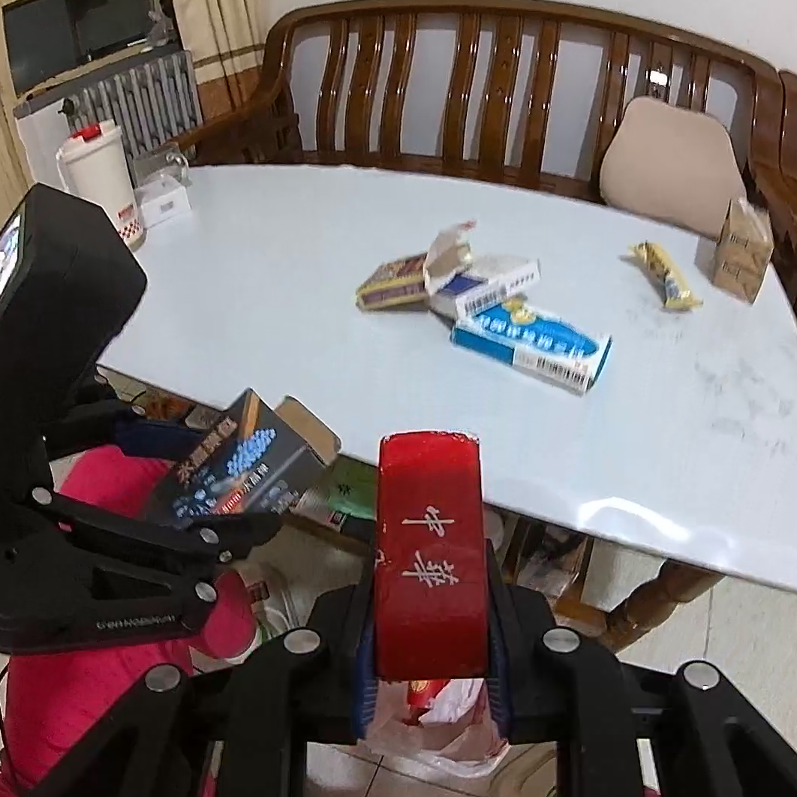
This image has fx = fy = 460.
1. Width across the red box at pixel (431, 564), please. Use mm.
Something like 22mm.
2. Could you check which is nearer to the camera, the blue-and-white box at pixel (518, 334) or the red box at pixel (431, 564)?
It's the red box.
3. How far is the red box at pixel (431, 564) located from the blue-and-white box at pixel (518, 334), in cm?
roughly 27.2cm
